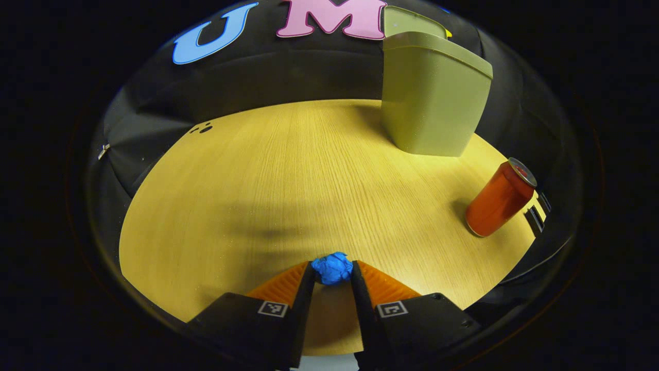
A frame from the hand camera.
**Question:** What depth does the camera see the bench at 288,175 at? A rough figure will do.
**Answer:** The estimated depth of the bench at 288,175 from the camera is 24 centimeters.

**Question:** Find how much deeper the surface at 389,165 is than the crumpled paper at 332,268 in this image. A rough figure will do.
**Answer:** The difference in camera distance, the surface at 389,165 minus the crumpled paper at 332,268, is 14 centimeters.

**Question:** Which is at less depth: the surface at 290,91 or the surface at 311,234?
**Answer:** In the comparison between the surface at 290,91 and the surface at 311,234, the closer to the camera is the surface at 311,234.

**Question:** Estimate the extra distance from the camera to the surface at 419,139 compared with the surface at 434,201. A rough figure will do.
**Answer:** Along the optical axis, the surface at 419,139 is offset behind the surface at 434,201 by 5 centimeters.

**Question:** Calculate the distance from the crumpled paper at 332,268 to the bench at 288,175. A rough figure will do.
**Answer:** The real-world distance between the crumpled paper at 332,268 and the bench at 288,175 is approximately 17 centimeters.

